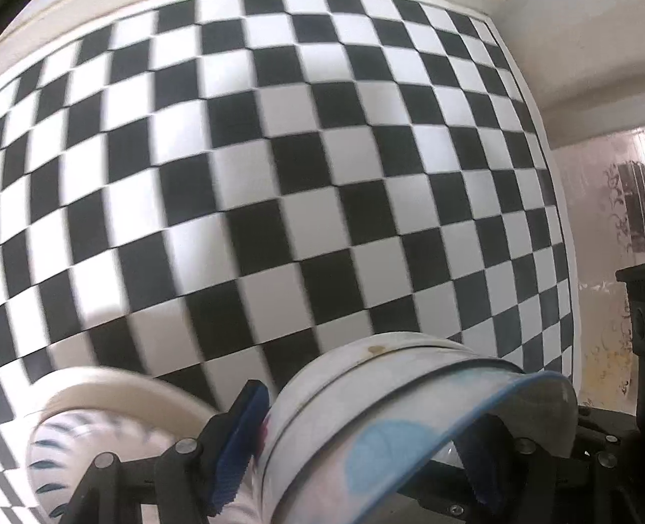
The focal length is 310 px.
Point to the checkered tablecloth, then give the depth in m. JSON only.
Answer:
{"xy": [302, 187], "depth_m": 0.190}

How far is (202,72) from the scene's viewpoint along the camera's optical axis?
0.575 ft

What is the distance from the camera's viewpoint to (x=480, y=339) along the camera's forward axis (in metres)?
0.223

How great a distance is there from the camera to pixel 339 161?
0.645 feet

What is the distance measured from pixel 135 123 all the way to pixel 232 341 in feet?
0.521

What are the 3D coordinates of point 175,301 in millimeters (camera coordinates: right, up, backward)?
(-87, -21, -167)

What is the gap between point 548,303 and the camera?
0.251 metres

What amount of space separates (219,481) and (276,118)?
0.196 m

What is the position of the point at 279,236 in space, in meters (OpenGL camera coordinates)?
(-0.026, 0.016, -0.185)

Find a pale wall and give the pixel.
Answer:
(578, 37)

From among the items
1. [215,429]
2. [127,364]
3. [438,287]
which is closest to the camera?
[215,429]

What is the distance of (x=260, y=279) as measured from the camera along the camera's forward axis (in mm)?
181

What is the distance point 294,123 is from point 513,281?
219 millimetres

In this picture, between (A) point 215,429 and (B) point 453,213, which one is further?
(B) point 453,213

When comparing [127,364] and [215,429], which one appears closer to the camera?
[215,429]

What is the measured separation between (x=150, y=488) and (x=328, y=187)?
0.597 feet

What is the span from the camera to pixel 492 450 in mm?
63

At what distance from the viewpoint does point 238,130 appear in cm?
18.1

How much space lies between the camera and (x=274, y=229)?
184 millimetres
